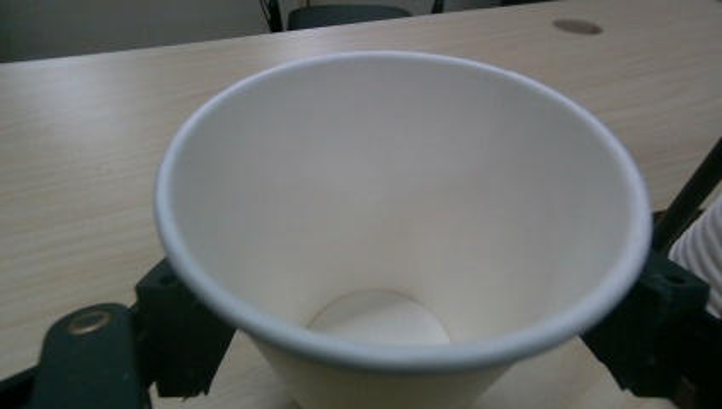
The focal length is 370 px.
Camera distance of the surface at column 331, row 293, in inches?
5.3 in or so.
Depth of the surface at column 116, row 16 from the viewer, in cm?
Depth: 114.0 cm.
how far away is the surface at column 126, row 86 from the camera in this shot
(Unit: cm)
That's 27.5 cm.
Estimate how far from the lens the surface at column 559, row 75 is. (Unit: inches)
Roughly 11.8 in.
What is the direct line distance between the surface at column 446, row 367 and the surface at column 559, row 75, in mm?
The distance is about 327 mm.
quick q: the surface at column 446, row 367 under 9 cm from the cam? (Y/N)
Y
